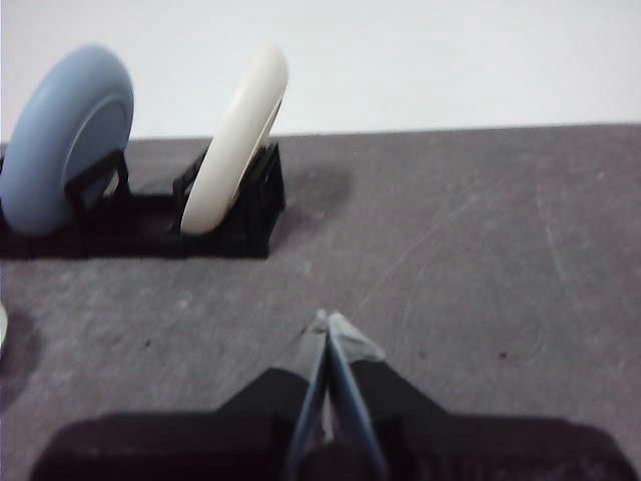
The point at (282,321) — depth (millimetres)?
347 mm
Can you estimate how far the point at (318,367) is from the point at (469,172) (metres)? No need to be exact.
0.52 m
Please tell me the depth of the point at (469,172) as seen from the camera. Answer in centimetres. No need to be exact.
58 cm
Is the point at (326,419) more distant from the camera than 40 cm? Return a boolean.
False
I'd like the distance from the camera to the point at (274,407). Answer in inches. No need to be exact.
3 in
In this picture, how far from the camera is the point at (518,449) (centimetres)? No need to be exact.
5 cm
